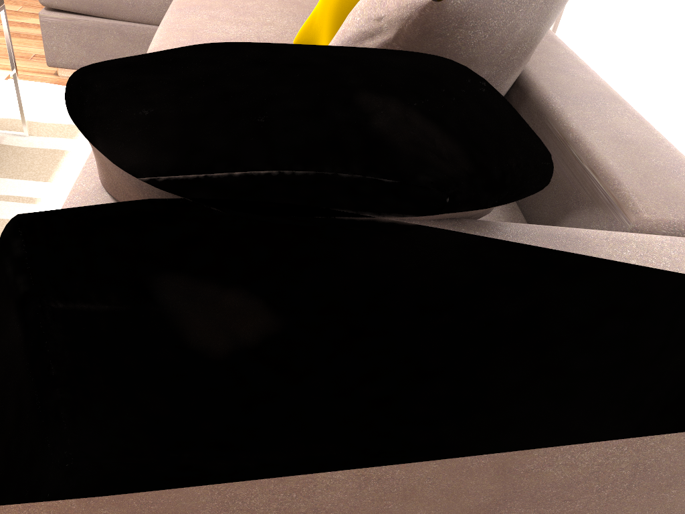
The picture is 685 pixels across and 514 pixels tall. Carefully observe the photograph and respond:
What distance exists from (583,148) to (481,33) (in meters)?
0.33

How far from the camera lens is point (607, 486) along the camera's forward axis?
95 centimetres

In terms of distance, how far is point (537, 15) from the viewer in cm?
115

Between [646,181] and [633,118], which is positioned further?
[633,118]

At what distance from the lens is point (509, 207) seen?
4.43 feet

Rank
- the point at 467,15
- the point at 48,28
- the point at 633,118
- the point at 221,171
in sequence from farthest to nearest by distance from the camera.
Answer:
the point at 48,28 > the point at 633,118 > the point at 221,171 > the point at 467,15

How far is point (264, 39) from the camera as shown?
1944mm

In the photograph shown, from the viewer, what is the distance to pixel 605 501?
98cm

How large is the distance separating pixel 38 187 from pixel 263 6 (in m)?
1.03

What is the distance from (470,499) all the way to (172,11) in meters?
1.86

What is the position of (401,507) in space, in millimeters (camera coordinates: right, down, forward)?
(93, 398, 943)

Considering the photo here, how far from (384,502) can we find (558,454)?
28 cm

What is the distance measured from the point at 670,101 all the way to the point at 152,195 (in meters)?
1.47

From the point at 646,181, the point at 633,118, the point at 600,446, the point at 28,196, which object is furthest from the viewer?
the point at 28,196

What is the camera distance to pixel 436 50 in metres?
1.04

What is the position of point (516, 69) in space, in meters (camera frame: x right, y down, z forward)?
(0.39, -0.42, 1.32)

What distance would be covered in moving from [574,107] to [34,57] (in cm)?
266

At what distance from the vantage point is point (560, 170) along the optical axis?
48.6 inches

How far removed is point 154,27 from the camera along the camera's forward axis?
105 inches

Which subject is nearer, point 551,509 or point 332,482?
point 332,482

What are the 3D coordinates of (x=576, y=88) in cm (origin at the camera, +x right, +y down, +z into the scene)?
(57, -41, 144)

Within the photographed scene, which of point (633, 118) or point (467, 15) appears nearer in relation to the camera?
point (467, 15)

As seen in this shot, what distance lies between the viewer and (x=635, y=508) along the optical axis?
100 centimetres
